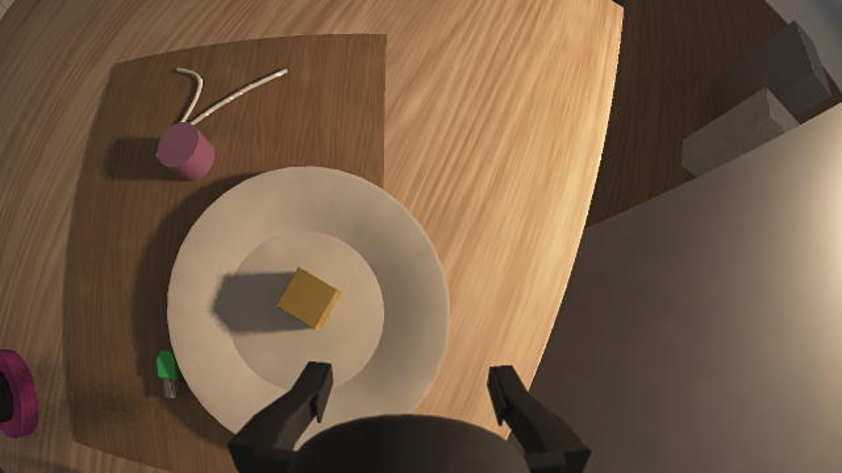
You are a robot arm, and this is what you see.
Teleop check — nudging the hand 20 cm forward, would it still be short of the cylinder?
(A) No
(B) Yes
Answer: A
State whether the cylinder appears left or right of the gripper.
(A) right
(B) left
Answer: B
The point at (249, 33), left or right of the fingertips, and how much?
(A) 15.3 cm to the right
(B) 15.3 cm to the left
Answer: B
